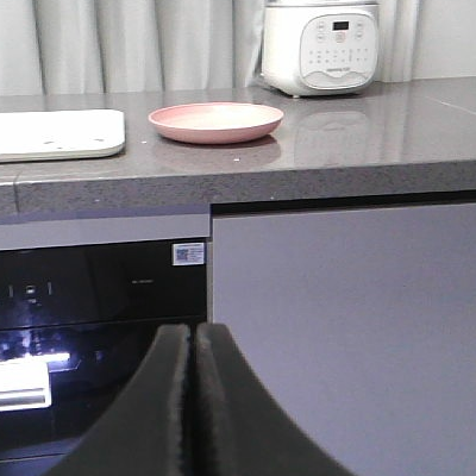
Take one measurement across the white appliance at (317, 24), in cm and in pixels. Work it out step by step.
Actual size ~ 21.2 cm
Opposite edges: (264, 24), (377, 24)
Size in the image = 377 - 264 = 113 px
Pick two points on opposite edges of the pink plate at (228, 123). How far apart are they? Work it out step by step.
Actual size ~ 17.7 cm
Opposite edges: (151, 123), (279, 123)
Size in the image = 279 - 151 = 128 px
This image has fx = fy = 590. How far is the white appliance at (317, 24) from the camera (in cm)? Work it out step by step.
Distance from the camera = focal length * actual size / size in the image = 590 * 21.2 / 113 = 110.7 cm
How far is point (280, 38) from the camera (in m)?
1.12
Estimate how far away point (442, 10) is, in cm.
127.8
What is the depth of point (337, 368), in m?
0.86
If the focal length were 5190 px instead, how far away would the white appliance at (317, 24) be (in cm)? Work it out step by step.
Distance from the camera = focal length * actual size / size in the image = 5190 * 21.2 / 113 = 973.7 cm
